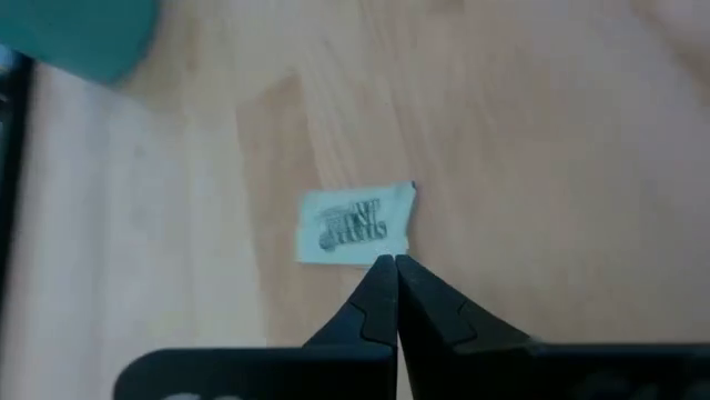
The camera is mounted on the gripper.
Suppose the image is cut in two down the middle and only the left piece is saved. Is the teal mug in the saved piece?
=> yes
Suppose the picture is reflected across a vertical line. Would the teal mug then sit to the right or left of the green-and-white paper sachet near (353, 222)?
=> right
